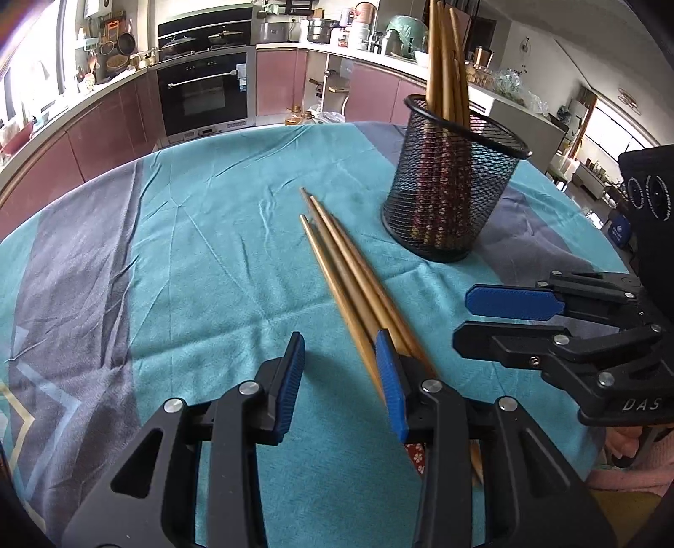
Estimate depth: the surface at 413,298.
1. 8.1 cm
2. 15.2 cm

2. 15.2 cm

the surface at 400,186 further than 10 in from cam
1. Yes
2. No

2. No

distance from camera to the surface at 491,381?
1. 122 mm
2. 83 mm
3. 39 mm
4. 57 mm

1. 122 mm

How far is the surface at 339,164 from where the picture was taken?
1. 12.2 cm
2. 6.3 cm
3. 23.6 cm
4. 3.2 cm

3. 23.6 cm

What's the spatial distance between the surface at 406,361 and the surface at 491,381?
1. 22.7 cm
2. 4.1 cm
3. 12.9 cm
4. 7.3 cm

4. 7.3 cm

